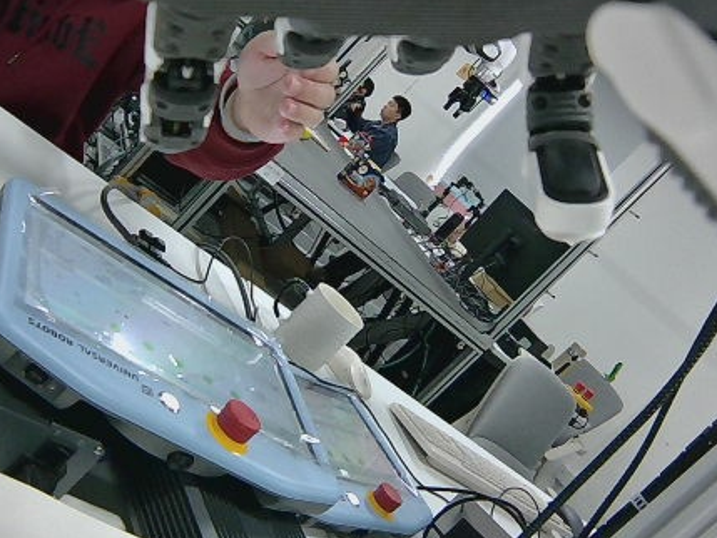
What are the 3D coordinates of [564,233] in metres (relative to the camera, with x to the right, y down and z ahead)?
(0.050, -0.009, 0.189)

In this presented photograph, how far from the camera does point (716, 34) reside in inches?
2.99

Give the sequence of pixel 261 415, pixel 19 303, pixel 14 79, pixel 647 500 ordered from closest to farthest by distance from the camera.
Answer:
1. pixel 19 303
2. pixel 647 500
3. pixel 261 415
4. pixel 14 79

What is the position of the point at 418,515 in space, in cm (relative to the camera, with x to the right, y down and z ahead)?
(6.5, 26.6, 85.4)

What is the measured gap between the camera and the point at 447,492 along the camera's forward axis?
1.10 meters

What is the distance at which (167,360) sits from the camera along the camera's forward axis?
0.55 meters

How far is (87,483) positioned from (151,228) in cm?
52.4

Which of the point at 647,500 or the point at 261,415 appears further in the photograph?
the point at 261,415

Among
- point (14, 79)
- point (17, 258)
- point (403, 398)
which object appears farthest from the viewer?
point (403, 398)

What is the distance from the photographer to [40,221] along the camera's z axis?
559 mm

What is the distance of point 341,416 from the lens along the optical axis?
92.4cm

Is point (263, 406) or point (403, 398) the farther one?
point (403, 398)

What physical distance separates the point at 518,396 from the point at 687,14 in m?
2.07

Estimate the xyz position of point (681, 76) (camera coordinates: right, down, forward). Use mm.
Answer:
(34, -20, 80)

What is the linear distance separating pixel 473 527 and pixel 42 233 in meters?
0.58

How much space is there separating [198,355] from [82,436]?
0.14 metres

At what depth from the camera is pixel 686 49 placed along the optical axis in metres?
0.08

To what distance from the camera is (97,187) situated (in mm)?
981

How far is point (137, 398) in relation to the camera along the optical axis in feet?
1.55

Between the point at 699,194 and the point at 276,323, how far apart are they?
3.408 feet

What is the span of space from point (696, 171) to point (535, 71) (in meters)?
0.12

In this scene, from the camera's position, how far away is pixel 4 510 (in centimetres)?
35.1
